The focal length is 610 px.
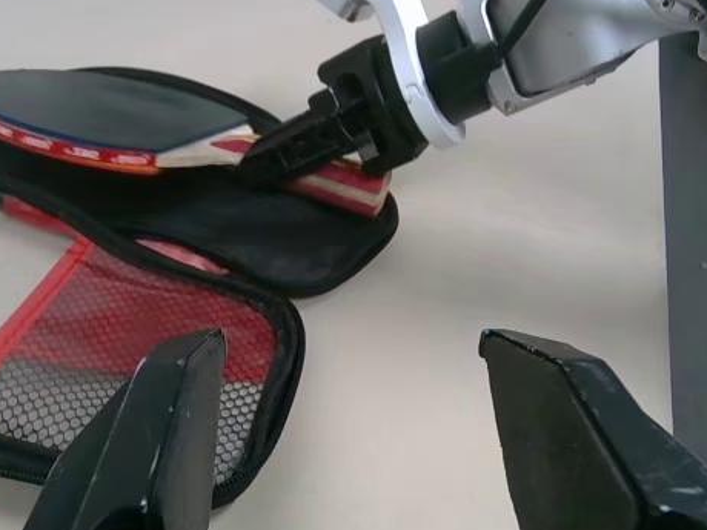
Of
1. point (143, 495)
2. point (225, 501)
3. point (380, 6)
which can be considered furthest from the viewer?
point (380, 6)

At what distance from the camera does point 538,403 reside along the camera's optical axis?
84mm

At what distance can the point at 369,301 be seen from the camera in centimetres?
29.3

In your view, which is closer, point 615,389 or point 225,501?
point 615,389

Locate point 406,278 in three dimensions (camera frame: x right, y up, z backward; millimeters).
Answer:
(26, -7, -309)

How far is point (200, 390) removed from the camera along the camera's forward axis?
8.0 centimetres

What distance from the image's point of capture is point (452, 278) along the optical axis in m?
0.31

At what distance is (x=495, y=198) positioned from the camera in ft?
1.23

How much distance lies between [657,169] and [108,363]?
0.36 m

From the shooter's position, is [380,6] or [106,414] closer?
[106,414]

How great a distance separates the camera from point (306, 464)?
220 millimetres

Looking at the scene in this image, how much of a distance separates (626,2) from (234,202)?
200 millimetres

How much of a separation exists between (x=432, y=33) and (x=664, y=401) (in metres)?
0.19

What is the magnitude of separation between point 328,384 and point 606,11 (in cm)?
18.6

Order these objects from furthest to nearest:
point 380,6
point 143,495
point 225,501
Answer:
1. point 380,6
2. point 225,501
3. point 143,495

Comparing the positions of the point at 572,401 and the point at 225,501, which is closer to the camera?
the point at 572,401

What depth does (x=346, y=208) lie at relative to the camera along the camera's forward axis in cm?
33.1

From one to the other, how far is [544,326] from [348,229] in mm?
109

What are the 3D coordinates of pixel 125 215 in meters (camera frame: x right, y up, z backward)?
(-0.117, 0.025, -0.305)

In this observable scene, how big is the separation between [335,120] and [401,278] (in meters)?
0.08

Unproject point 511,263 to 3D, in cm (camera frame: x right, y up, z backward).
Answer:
(8.3, 0.0, -32.8)

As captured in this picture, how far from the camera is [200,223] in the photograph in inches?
12.24

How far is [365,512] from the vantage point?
8.27 inches
